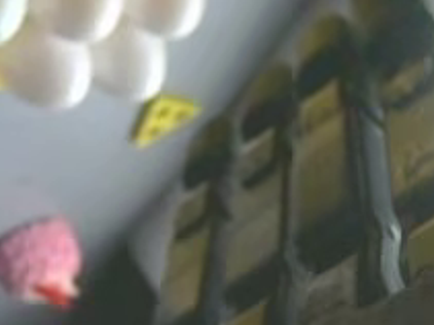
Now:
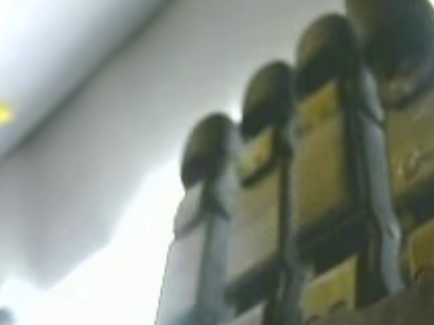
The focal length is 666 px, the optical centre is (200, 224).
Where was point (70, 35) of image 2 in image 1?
[249, 14]
